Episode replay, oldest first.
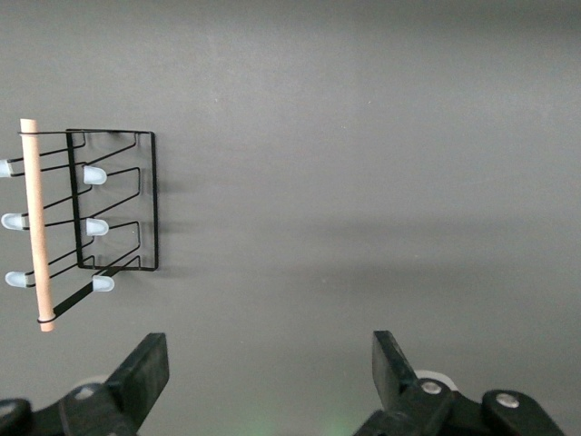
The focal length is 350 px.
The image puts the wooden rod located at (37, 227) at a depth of 39.8 cm.
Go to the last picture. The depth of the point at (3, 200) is 56.7 cm.
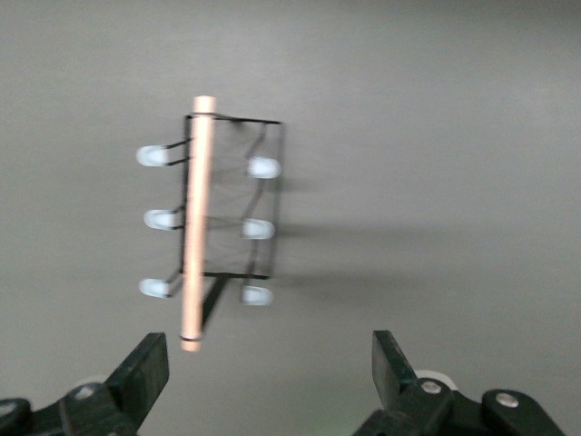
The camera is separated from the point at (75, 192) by 49.2 cm.
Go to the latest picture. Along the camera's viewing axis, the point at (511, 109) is 47.2 cm out.
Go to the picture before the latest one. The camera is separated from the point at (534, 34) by 50.1 cm.
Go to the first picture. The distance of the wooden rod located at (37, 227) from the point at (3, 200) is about 25.0 cm.
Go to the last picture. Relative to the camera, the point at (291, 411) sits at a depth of 56.7 cm.
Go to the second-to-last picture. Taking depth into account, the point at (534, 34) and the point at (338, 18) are 28.2 cm apart.
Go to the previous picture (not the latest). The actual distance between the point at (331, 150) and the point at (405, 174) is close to 12.1 cm.
